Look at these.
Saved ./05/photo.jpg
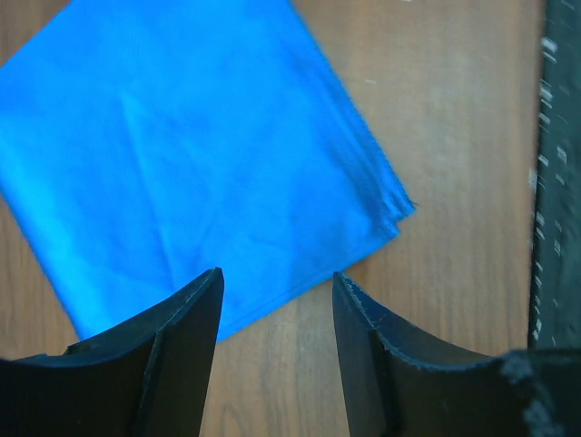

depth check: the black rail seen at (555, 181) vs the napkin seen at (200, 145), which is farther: the napkin
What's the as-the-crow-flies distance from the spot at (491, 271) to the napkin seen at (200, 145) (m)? Around 0.193 m, point to point.
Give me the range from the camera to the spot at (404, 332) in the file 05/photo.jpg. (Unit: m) 0.085 m from the camera.
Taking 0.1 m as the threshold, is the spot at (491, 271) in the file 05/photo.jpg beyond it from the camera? yes
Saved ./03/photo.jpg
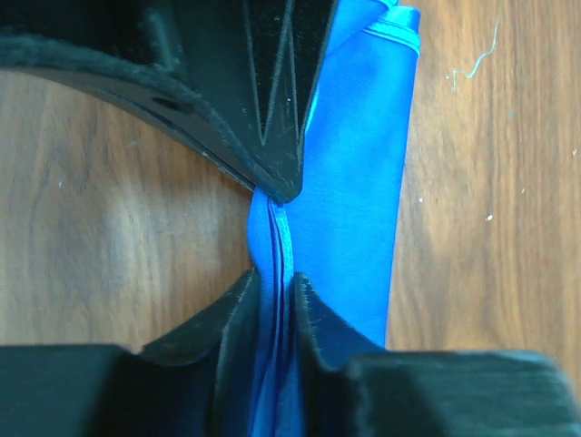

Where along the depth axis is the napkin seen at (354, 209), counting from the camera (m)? It's roughly 0.169 m from the lens.
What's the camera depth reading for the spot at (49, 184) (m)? It's 0.154 m away.
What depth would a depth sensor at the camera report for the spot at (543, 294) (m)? About 0.216 m.
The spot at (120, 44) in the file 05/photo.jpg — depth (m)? Somewhere near 0.237 m.
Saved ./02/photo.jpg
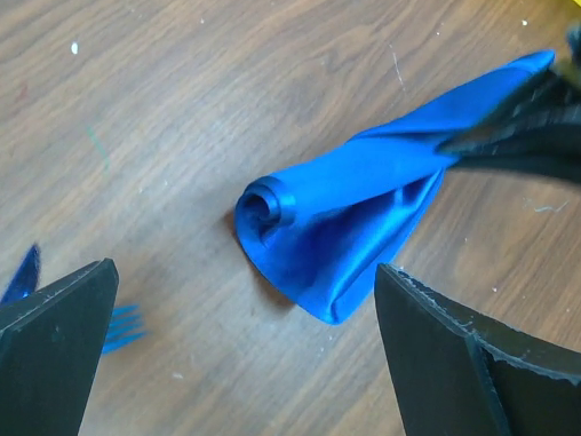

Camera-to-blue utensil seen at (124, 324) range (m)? Roughly 0.264 m.
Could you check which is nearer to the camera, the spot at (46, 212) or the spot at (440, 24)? The spot at (46, 212).
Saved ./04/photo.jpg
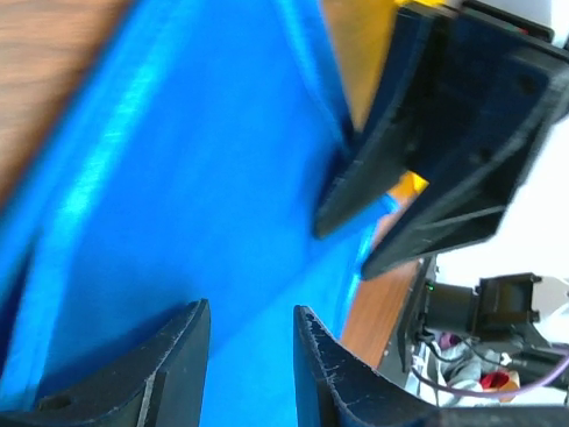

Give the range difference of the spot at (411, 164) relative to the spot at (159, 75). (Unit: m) 0.138 m.
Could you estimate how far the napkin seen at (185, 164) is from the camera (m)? Around 0.146 m.
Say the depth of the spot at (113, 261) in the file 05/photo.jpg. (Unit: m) The spot at (113, 261) in the file 05/photo.jpg sits about 0.250 m away.
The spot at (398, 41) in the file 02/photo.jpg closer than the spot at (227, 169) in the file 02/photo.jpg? no
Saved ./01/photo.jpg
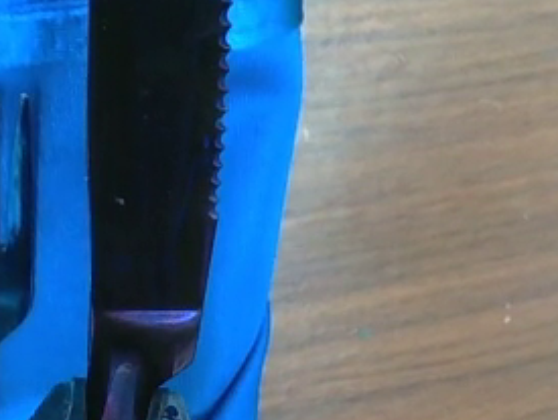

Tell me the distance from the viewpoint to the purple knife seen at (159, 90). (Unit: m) It's roughly 0.102 m from the lens.
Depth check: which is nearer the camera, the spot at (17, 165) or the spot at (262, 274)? The closer one is the spot at (17, 165).
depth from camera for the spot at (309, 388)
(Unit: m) Close to 0.191 m.
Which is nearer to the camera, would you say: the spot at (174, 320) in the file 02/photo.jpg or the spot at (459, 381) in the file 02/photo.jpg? The spot at (459, 381) in the file 02/photo.jpg.
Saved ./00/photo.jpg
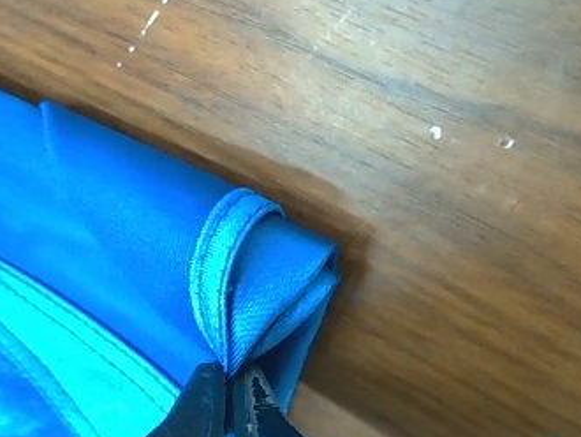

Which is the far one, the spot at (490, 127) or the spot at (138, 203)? The spot at (138, 203) is the farther one.
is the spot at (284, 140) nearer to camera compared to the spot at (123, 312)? yes
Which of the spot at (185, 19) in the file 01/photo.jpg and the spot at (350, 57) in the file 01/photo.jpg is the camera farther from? That's the spot at (350, 57) in the file 01/photo.jpg.
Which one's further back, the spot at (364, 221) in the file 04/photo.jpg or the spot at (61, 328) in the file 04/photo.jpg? The spot at (364, 221) in the file 04/photo.jpg, by depth.
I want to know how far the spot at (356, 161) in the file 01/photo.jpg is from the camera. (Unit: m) It's about 0.174 m away.
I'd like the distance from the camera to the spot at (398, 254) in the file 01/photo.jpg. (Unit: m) Depth: 0.185 m.
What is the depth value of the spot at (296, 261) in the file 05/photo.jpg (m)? 0.218 m or so.
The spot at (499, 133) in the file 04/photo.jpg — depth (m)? 0.193 m.
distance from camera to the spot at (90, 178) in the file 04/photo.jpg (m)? Maybe 0.109 m.
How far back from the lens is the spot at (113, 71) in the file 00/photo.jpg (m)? About 0.153 m from the camera.
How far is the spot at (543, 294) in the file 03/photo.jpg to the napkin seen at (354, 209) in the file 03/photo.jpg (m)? roughly 0.142 m
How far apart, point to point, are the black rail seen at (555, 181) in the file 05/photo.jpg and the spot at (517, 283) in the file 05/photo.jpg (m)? Close to 0.058 m.
